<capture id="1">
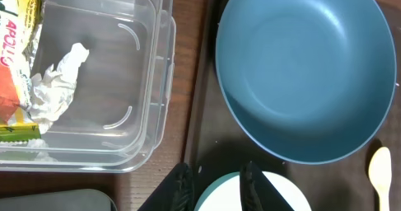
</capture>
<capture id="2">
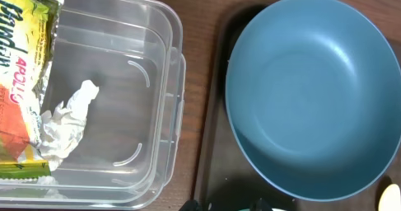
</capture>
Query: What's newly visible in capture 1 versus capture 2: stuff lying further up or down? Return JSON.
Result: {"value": "down"}
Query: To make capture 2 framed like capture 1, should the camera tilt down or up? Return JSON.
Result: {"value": "down"}
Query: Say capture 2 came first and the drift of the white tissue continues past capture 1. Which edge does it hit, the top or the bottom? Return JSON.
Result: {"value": "the top"}
